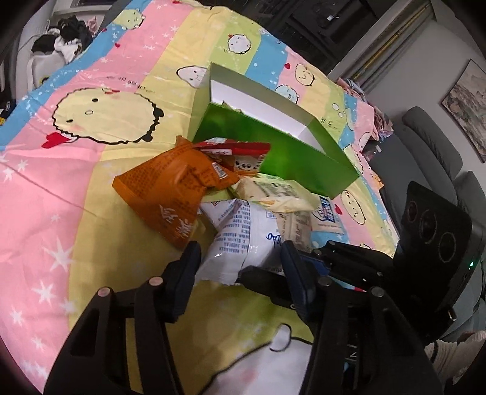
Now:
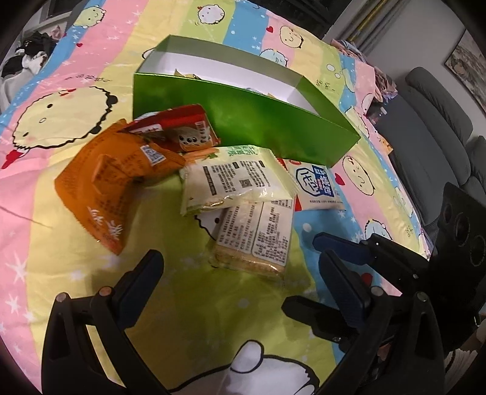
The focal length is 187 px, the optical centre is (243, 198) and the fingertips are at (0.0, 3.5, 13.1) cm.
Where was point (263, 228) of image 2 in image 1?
[293, 238]
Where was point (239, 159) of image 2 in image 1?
[275, 184]
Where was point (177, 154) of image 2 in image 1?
[234, 174]
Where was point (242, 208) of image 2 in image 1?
[278, 222]
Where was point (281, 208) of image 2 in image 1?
[302, 225]
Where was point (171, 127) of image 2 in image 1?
[238, 154]
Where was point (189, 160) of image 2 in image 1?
[239, 179]
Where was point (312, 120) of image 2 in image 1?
[321, 158]
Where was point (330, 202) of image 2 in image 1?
[332, 227]
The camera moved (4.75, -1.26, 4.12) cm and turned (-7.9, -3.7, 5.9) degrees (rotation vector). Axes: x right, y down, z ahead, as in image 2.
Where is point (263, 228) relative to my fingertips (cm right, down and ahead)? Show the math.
Match in image 1: (293, 238)
Lens distortion: small
Without the rotation = (293, 238) rotated by (7.9, 3.7, -5.9) degrees = (308, 206)
Shift in x = 308 - 263 = 45 px
Pixels from centre = 308 - 243 = 65 px
Depth = (focal length * move right - pixels from centre * move ahead) / shift = (187 * 4.75 - 65 * 4.12) / 45 = (888.25 - 267.8) / 45 = 620.45 / 45 = 13.8 cm
Right of the camera = (x - centre x) * depth / focal length = (263 - 243) * 13.8 / 187 = 1.5 cm
Down from the camera = (y - centre y) * depth / focal length = (228 - 198) * 13.8 / 187 = 2.2 cm
From the fingertips = (right, down, depth) - fingertips = (1.5, 2.2, 13.8) - (0.0, 3.5, 13.1) = (1.5, -1.3, 0.7) cm
Between the fingers? maybe
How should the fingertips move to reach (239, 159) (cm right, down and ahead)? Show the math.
Match in image 1: (275, 184)
Lens distortion: small
Without the rotation = (275, 184) rotated by (7.9, 3.7, -5.9) degrees = (285, 153)
Shift in x = 285 - 239 = 46 px
Pixels from centre = 285 - 243 = 42 px
Depth = (focal length * move right - pixels from centre * move ahead) / shift = (187 * 4.75 - 42 * 4.12) / 46 = (888.25 - 173.04) / 46 = 715.21 / 46 = 15.5 cm
Right of the camera = (x - centre x) * depth / focal length = (239 - 243) * 15.5 / 187 = -0.3 cm
Down from the camera = (y - centre y) * depth / focal length = (159 - 198) * 15.5 / 187 = -3.2 cm
From the fingertips = (right, down, depth) - fingertips = (-0.3, -3.2, 15.5) - (0.0, 3.5, 13.1) = (-0.3, -6.7, 2.4) cm
Between the fingers? no
